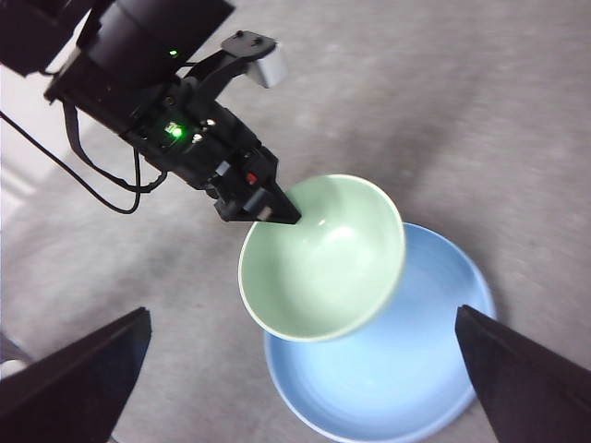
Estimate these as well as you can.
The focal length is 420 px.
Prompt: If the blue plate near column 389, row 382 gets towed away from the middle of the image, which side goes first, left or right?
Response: Right.

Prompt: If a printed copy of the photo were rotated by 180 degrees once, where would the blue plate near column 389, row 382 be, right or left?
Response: Left.

